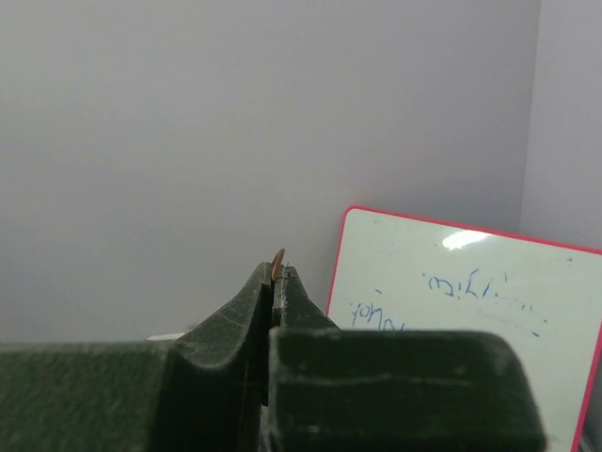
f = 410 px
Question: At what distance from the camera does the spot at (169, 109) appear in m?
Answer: 0.674

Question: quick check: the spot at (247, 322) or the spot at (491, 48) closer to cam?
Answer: spot at (247, 322)

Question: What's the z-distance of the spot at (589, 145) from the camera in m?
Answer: 0.514

